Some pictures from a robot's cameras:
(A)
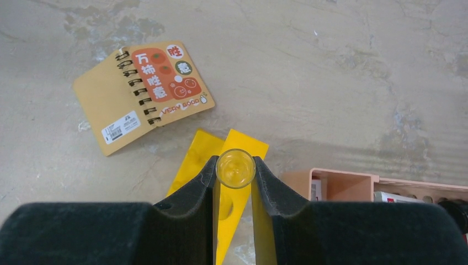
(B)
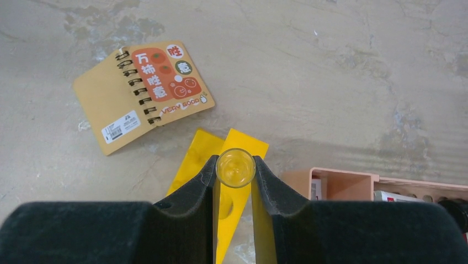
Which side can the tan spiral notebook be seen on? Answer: Left.
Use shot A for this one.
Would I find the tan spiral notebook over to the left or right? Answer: Left.
